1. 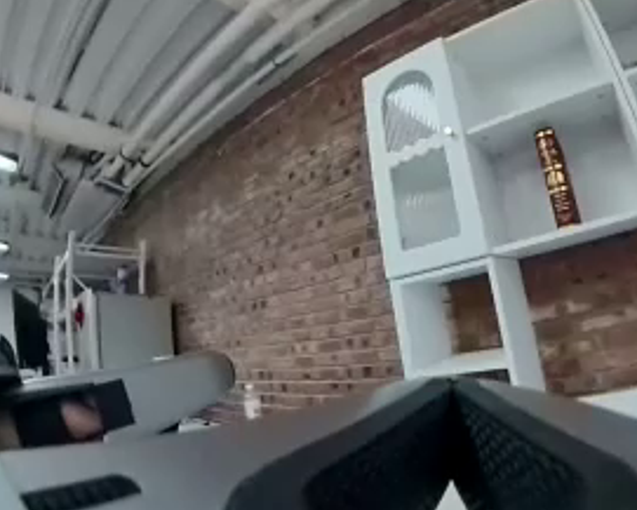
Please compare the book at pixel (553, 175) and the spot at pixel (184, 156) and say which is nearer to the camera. the book at pixel (553, 175)
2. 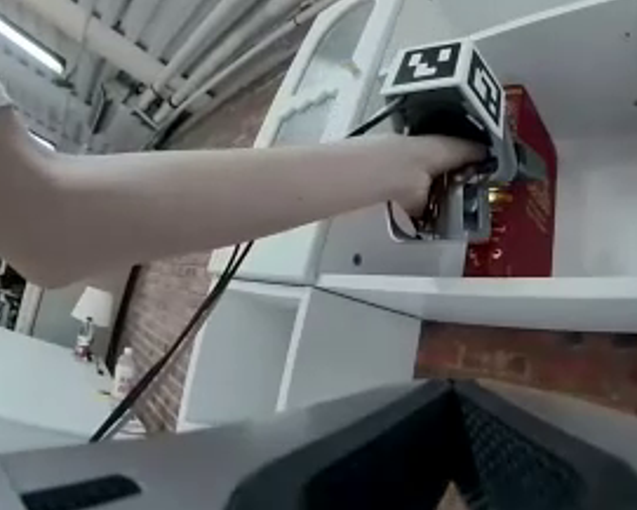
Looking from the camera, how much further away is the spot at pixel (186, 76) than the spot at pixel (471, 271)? 2.09 m
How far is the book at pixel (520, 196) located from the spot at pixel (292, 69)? 0.59 m
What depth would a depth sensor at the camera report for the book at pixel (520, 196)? 0.34 m
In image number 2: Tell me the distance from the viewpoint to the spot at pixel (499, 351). 0.51 m
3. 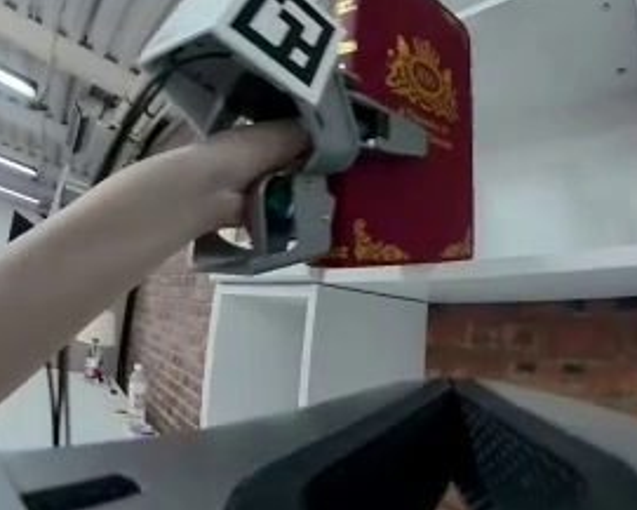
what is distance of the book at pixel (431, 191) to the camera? 0.29 m
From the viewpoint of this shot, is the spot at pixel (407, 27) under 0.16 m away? nope
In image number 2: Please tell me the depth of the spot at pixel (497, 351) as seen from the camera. 0.52 m
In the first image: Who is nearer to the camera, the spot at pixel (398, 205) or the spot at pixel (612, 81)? the spot at pixel (612, 81)
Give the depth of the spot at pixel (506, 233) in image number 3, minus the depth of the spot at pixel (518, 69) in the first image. -0.40 m
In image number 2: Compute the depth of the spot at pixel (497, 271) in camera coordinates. 0.32 m
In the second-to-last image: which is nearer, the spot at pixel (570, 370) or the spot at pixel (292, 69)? the spot at pixel (570, 370)
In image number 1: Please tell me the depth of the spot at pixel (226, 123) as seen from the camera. 2.43 m
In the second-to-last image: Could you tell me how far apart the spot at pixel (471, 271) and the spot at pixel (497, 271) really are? 0.03 m
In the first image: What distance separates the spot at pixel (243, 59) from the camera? 1.78 m
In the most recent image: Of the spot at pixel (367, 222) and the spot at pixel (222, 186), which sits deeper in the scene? the spot at pixel (367, 222)
